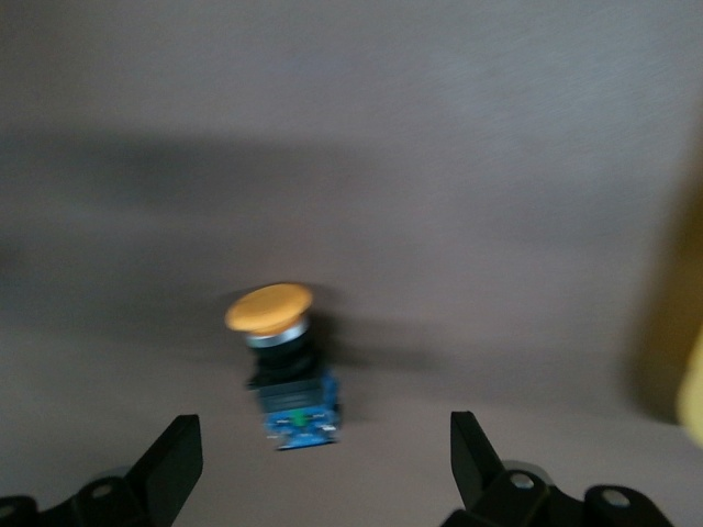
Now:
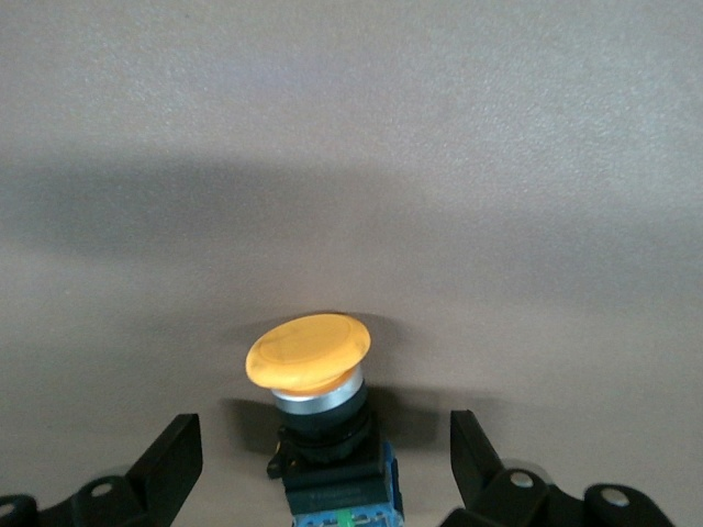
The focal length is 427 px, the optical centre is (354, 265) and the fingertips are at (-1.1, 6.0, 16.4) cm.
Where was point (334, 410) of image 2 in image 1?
[288, 342]
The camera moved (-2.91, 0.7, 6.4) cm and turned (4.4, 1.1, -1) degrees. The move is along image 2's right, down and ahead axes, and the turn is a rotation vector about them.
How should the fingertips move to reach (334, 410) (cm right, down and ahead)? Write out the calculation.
Same point in image 1: (288, 342)
Lens distortion: small
Corrected for the turn = (288, 342) rotated by (-4.4, -1.1, 1) degrees = (277, 375)
Shift in x = 277 - 334 = -57 px
Pixels from centre = 277 - 354 = -77 px
Depth = (focal length · move right - pixels from centre · move ahead) / shift = (427 · (-2.91) - (-77) · 6.4) / (-57) = (-1242.57 - (-492.8)) / (-57) = -749.77 / (-57) = 13.2 cm
Right of the camera = (x - centre x) · depth / focal length = (334 - 354) · 13.2 / 427 = -0.6 cm
Down from the camera = (y - centre y) · depth / focal length = (410 - 265) · 13.2 / 427 = 4.5 cm
Offset = (right, down, depth) - fingertips = (-0.6, 4.5, 13.2) - (-1.1, 6.0, 16.4) = (0.5, -1.5, -3.2) cm
Between the fingers? no
